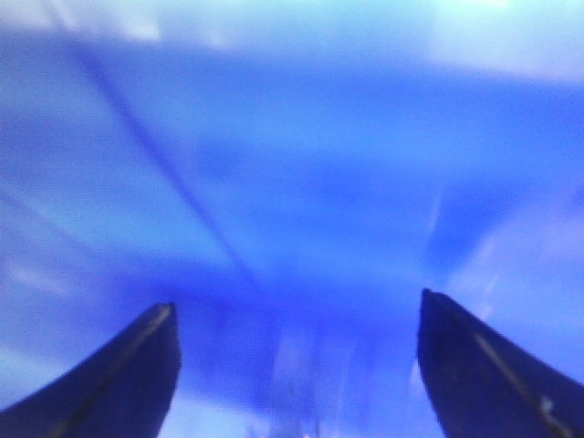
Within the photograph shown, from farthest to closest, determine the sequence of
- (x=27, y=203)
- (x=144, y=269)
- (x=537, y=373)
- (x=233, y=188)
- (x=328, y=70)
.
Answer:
(x=144, y=269)
(x=27, y=203)
(x=233, y=188)
(x=328, y=70)
(x=537, y=373)

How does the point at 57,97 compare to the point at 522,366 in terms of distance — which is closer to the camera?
the point at 522,366

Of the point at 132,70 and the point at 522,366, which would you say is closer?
the point at 522,366

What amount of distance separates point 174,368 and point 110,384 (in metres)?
0.035

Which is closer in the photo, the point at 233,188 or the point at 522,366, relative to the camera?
the point at 522,366

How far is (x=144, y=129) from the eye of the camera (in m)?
0.119

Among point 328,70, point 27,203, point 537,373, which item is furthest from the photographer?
point 27,203

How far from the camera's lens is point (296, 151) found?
0.116 meters

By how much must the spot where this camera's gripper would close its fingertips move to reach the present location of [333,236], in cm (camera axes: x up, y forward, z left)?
(2.3, 2.2, -1.1)

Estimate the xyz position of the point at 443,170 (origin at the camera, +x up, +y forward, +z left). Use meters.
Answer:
(0.010, 0.113, -0.039)

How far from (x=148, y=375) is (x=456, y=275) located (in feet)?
0.313

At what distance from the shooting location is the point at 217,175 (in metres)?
0.128

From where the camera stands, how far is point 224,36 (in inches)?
3.91

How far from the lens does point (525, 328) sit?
0.509ft

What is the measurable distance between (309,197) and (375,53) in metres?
0.045

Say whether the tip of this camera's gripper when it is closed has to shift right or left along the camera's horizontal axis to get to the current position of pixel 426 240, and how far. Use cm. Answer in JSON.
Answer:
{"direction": "right", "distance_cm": 3.8}

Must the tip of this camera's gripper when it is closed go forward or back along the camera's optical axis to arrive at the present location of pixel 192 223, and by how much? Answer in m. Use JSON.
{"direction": "forward", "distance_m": 0.030}

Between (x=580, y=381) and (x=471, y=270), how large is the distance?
0.080 m

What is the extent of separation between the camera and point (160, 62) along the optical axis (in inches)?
4.14

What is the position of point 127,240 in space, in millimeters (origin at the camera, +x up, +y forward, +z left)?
(-11, 161, 58)

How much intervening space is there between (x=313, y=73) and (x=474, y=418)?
7.8 centimetres

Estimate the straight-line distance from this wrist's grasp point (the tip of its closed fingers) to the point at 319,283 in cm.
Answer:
4.3

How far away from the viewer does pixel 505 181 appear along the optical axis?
4.40 inches

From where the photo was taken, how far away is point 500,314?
0.499ft

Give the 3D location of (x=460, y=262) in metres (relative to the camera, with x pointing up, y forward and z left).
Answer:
(-0.016, 0.137, -0.052)

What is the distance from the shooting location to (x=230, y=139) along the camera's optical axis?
117 millimetres

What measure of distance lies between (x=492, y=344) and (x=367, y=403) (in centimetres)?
12.9
